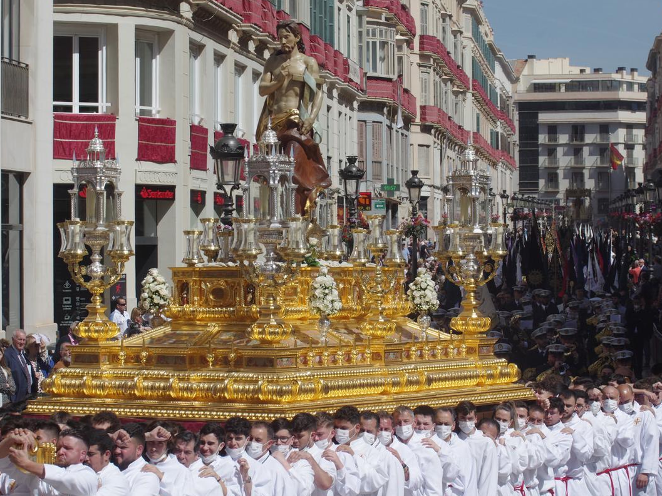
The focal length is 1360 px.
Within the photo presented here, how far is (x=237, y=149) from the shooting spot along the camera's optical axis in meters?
19.7

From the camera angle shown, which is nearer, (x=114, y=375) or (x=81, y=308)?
(x=114, y=375)

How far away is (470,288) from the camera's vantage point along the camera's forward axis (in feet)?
51.8

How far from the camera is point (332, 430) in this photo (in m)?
11.3

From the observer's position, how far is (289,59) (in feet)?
51.4

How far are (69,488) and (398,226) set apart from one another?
46.8 metres

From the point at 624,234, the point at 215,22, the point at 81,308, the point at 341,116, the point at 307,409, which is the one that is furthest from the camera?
the point at 624,234

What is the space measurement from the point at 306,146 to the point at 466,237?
215 cm

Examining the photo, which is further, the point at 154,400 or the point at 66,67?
the point at 66,67

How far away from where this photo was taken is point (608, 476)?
14.6 meters

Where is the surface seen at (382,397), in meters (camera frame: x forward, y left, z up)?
(13.70, -0.52, -1.51)

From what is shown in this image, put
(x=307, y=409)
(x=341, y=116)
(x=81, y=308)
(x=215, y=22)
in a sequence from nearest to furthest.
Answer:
(x=307, y=409)
(x=81, y=308)
(x=215, y=22)
(x=341, y=116)

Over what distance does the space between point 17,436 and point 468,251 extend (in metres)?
7.94

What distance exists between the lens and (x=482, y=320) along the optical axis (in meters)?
15.7

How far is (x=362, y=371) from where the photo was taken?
1378 cm

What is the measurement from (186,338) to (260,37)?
22.4 meters

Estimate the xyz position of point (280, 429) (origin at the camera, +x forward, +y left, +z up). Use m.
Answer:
(10.90, 0.40, -1.45)

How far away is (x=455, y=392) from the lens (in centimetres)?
1448

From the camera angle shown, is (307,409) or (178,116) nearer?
(307,409)

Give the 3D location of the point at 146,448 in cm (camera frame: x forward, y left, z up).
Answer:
(1054, 143, -155)

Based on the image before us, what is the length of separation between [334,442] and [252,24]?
24.1 m

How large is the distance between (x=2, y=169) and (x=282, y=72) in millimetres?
9116

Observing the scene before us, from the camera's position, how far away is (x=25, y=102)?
24.0 metres
